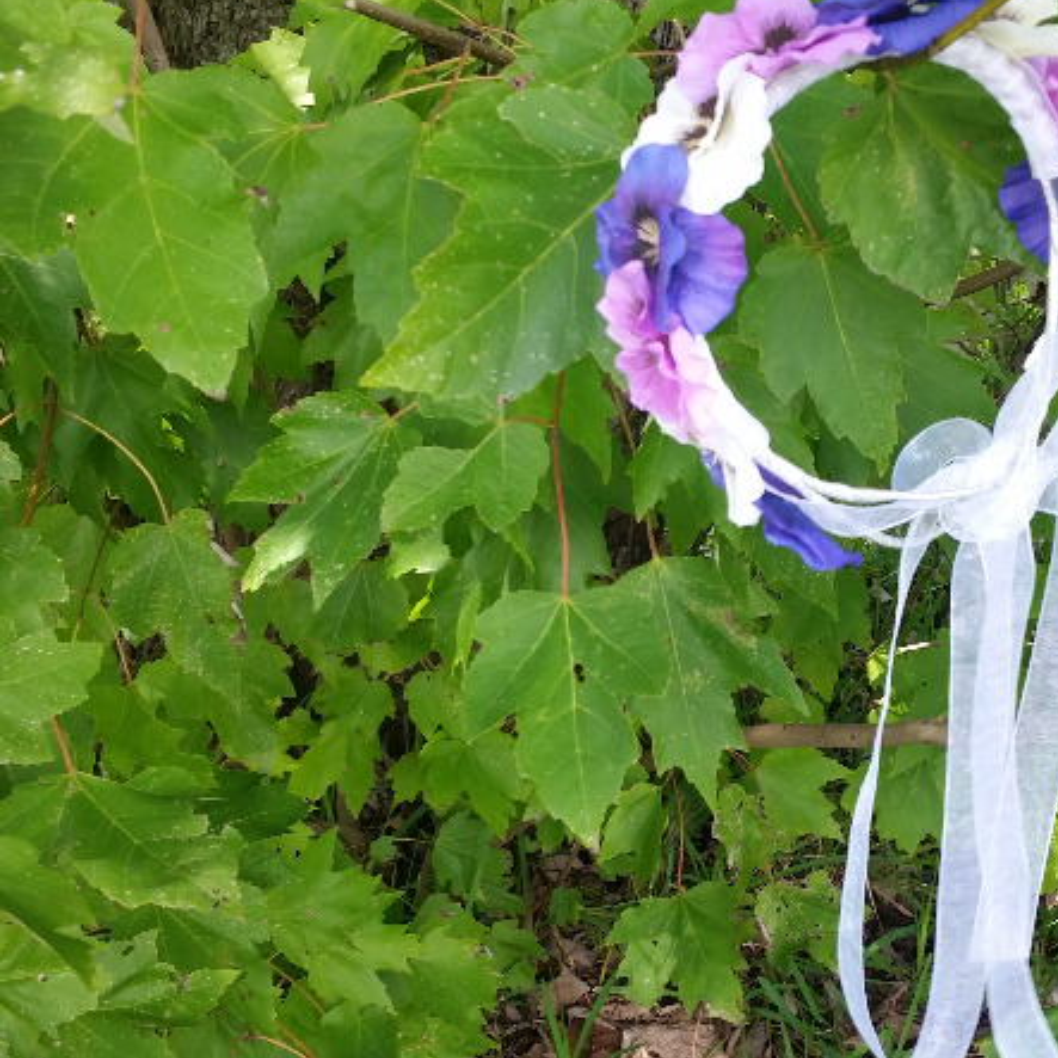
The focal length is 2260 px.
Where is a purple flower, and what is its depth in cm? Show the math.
Location: (672, 242)
Edges: (626, 161), (715, 323)
Span in the image = √((715 - 626)² + (323 - 161)²) = 185 px
Physical span ≈ 5.5 cm
Distance = focal length · physical span / span in the image = 2260 · 5.5 / 185 = 67.2 cm
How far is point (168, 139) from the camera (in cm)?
82.3
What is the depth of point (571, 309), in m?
0.780
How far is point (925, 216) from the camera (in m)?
0.773
